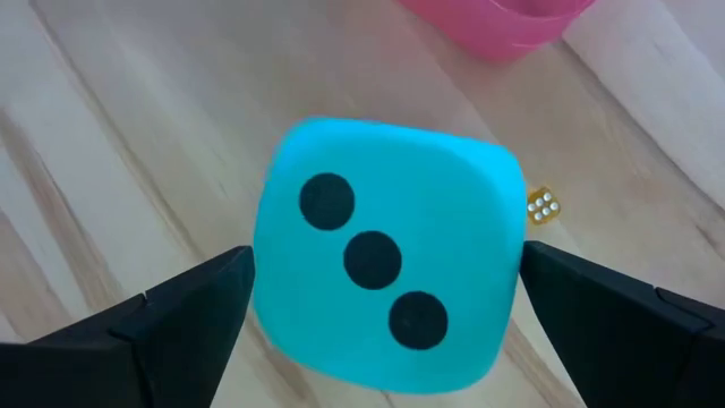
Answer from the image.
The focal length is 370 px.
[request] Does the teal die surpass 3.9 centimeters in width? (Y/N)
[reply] Y.
